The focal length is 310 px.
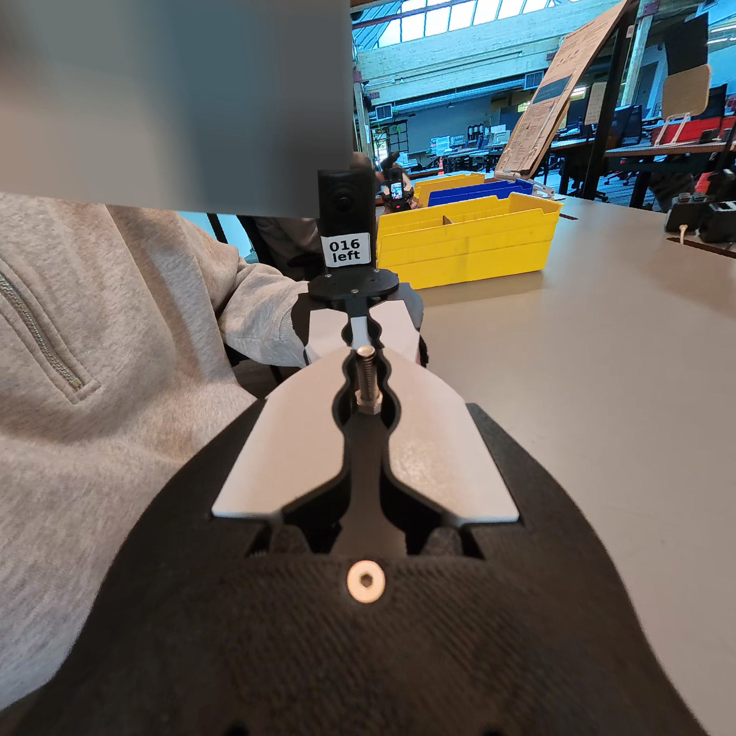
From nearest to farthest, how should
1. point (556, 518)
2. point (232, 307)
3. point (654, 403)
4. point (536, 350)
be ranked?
point (556, 518), point (654, 403), point (536, 350), point (232, 307)

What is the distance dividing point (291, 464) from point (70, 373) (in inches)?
8.61

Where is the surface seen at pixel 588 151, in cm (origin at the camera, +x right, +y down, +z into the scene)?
(241.6, -236.1, 337.6)

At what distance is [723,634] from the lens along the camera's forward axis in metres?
0.139

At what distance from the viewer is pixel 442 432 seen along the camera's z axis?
0.085 metres

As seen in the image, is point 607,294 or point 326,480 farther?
point 607,294

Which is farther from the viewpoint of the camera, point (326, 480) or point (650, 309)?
point (650, 309)

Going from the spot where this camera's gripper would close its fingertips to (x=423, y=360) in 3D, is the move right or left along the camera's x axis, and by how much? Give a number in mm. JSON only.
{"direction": "right", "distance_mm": 43}

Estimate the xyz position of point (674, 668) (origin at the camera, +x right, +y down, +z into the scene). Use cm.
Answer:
(13.2, 13.0, 13.3)

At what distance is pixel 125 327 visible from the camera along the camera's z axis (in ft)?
0.799

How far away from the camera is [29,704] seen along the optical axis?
0.155m

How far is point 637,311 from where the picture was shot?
1.237ft

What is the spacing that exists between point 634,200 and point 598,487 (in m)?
3.536

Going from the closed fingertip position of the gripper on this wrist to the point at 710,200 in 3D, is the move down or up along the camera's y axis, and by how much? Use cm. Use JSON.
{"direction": "up", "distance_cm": 29.2}

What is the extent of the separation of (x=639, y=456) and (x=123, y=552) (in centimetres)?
28.8

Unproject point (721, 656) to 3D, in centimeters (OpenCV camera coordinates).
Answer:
(15.3, 12.5, 13.4)

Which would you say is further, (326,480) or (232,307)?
(232,307)

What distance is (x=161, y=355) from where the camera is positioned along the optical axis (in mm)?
280

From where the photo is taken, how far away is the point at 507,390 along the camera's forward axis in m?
0.297

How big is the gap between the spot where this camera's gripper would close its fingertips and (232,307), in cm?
29.0

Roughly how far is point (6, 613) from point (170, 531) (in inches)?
5.55

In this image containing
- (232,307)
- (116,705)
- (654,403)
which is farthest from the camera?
(232,307)

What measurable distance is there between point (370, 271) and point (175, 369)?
214 mm

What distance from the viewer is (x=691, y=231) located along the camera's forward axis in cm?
58.0

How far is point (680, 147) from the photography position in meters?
1.812

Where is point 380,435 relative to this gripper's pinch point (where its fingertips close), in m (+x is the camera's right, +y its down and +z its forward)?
(0.012, 0.067, 0.129)

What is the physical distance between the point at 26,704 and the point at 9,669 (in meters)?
0.059
